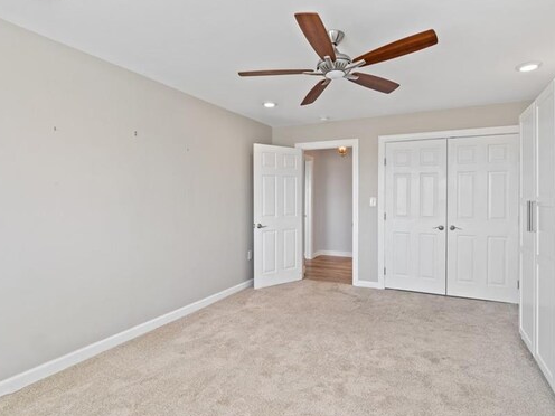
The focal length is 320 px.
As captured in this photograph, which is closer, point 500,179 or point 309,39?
point 309,39

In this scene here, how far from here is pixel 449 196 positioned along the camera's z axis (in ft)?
12.8

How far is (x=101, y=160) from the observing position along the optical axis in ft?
9.02

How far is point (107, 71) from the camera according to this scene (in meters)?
2.78

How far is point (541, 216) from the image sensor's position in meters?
1.96

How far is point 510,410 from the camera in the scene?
1.73m

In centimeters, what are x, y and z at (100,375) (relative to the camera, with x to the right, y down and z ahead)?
(-124, 118, 239)

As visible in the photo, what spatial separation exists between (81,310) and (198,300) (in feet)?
4.27

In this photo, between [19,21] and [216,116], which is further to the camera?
[216,116]

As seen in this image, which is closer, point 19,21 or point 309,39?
point 309,39

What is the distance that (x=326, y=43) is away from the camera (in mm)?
1745

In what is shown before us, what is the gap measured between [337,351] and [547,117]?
2.23 metres

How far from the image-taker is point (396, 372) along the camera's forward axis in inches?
86.4

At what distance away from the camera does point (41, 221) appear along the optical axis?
239 cm

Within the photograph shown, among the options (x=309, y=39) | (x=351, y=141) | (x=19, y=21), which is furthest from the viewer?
(x=351, y=141)

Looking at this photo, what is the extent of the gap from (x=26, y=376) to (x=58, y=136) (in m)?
1.66

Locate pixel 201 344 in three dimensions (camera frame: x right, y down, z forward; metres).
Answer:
(-0.63, 1.17, 2.78)

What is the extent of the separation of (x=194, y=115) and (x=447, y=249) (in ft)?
11.6

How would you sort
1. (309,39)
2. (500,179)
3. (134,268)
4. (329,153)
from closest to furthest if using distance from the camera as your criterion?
(309,39) < (134,268) < (500,179) < (329,153)

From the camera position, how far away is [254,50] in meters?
2.45

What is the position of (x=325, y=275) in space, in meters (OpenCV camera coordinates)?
(0.80, 1.11, 5.17)

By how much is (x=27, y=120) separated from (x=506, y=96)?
4471 millimetres

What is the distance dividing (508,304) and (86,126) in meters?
4.68
